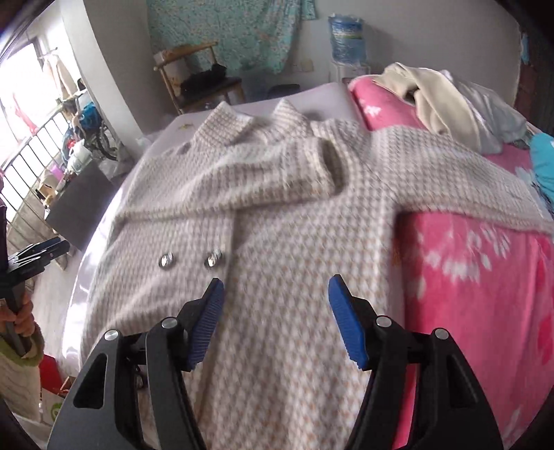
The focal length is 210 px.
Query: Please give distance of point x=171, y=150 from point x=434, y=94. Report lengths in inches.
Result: 23.9in
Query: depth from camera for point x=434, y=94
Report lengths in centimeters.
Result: 29.6cm
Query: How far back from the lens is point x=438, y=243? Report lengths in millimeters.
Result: 194mm
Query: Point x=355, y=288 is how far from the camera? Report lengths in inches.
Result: 7.2in
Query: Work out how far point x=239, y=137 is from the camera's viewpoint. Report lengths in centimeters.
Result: 38.1cm
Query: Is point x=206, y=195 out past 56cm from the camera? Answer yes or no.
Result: no
